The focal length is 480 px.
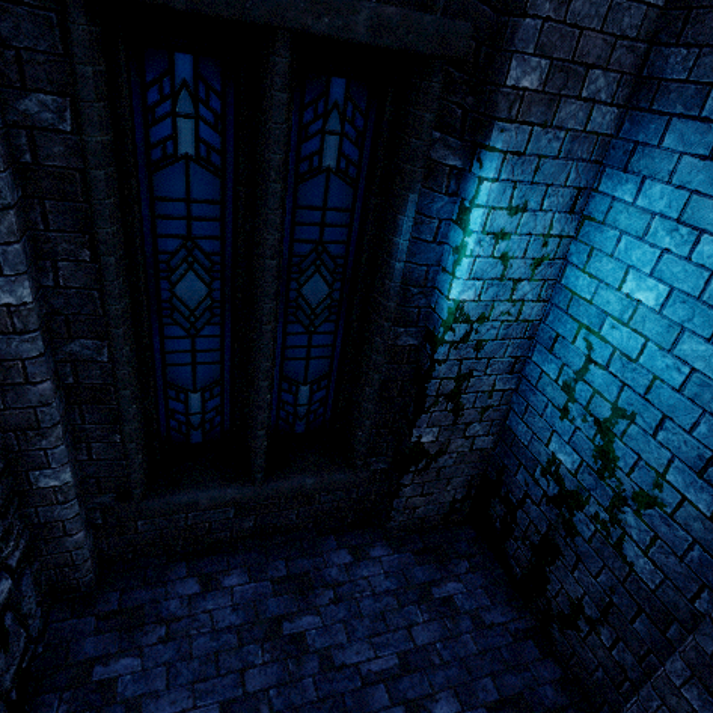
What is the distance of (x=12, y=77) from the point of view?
2.49 metres

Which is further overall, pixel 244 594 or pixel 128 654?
pixel 244 594

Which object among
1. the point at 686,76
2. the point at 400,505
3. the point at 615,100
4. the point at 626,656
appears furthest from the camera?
the point at 400,505

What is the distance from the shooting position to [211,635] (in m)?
4.11

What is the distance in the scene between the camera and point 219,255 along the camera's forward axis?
368 centimetres

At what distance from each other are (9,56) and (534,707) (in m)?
5.72

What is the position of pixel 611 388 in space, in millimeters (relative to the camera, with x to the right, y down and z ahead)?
(1959, 245, 3730)

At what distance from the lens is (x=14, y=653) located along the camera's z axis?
3.40m

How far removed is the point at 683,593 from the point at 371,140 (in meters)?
3.83

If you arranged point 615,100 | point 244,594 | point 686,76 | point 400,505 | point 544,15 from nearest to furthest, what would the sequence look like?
point 544,15 < point 686,76 < point 615,100 < point 244,594 < point 400,505

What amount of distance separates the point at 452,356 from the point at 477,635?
2625 mm

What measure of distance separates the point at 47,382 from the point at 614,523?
4229mm

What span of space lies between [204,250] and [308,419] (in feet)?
6.54

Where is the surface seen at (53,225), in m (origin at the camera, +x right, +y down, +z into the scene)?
(-1.83, -0.79, 2.90)

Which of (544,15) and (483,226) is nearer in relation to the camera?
(544,15)

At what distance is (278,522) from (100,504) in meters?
1.70

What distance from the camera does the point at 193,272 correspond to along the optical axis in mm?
3686

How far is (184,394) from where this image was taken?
423 centimetres

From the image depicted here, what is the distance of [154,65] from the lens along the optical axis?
2.94m

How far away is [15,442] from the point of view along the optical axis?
3265 mm

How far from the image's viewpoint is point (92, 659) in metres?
3.82

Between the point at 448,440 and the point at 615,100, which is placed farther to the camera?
the point at 448,440

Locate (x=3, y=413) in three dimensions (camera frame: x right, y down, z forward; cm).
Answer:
(-231, 38, 313)
